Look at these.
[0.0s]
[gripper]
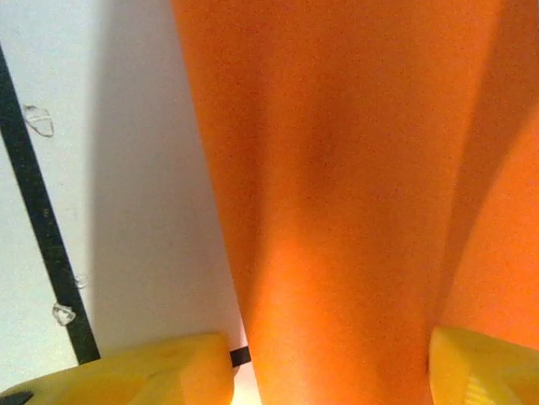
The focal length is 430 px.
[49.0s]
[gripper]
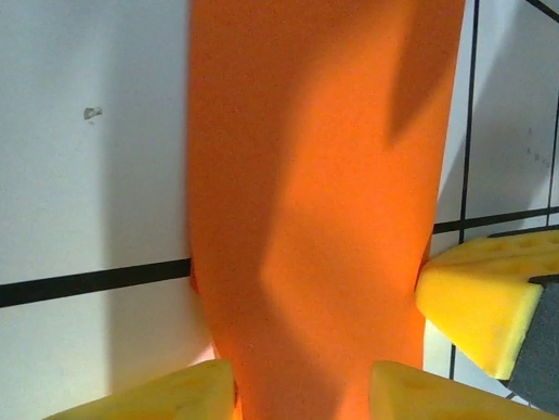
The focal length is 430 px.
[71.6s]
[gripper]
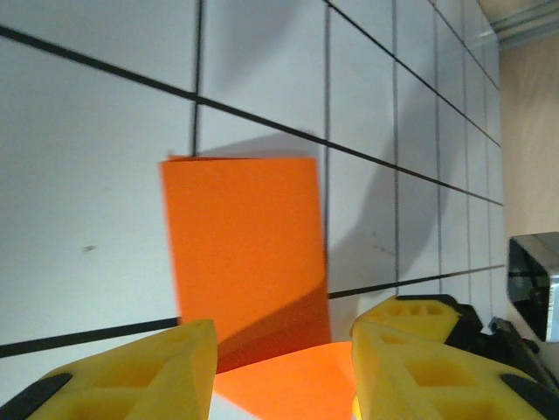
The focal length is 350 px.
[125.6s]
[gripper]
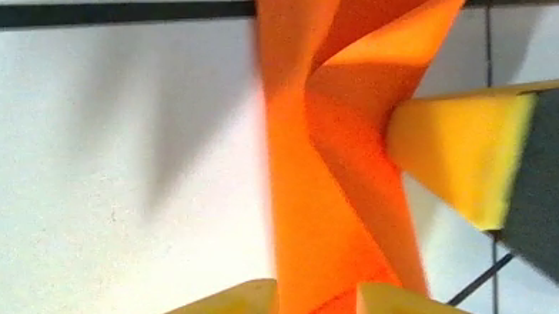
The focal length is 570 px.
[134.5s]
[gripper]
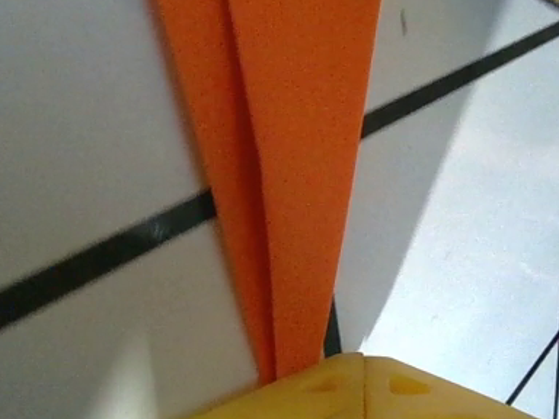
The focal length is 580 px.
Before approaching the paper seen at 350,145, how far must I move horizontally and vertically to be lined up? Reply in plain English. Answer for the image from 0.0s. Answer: The sideways and vertical offset from the gripper's axis to the paper seen at 350,145 is 0.6 centimeters to the right and 4.0 centimeters up.
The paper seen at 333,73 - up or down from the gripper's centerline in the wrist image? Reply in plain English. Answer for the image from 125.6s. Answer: To line up on the paper seen at 333,73, the camera view shows the gripper should go up.
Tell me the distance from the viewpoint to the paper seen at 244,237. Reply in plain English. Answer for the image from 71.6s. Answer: Judging by eye, the paper seen at 244,237 is 17.5 centimeters from the camera.
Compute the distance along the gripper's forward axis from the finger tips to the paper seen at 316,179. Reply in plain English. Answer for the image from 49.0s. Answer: Depth-wise, along the approach, the paper seen at 316,179 lies in front of the fingers by 3.9 centimeters.
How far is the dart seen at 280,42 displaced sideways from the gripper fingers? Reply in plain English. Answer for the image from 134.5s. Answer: Measured sideways from the fingers, the position of the dart seen at 280,42 is 1.0 centimeters to the left.
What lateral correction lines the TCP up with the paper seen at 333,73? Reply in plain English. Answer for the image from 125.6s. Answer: The left/right gap between the gripper fingers and the paper seen at 333,73 measures 0.4 centimeters to the right.
